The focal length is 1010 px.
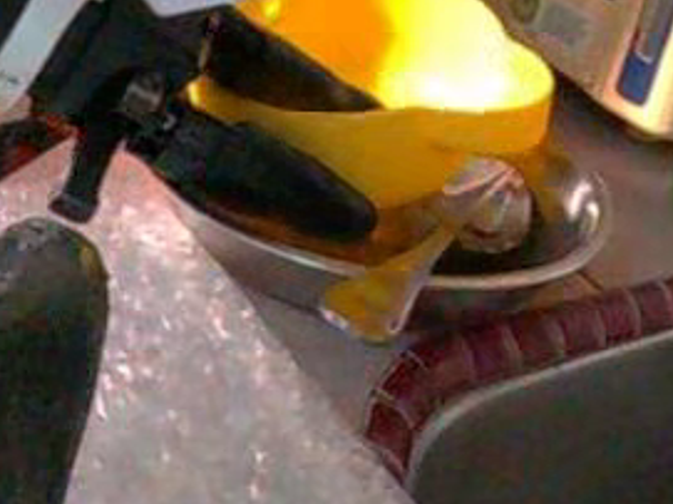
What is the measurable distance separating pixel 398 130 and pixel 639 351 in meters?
0.127

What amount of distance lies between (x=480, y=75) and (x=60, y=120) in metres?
0.144

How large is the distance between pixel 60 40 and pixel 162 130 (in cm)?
3.7

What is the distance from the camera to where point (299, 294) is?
0.953ft

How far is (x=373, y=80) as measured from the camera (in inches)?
14.25

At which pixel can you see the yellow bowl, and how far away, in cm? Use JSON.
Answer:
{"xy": [378, 70], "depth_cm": 36.2}

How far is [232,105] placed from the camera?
11.62 inches

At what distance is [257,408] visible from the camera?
0.760 ft

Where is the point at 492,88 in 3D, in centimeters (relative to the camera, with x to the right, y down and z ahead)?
(5.2, -5.5, 33.0)

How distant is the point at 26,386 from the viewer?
0.256 ft

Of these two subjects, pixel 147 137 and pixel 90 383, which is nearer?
pixel 90 383

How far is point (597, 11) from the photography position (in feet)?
1.443

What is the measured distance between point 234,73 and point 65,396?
0.228 m

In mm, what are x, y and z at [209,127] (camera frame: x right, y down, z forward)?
(-35, -35, 278)

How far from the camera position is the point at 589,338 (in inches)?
13.17

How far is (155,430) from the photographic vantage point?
0.726ft

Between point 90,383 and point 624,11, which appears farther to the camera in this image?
point 624,11

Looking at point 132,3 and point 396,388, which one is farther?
point 396,388
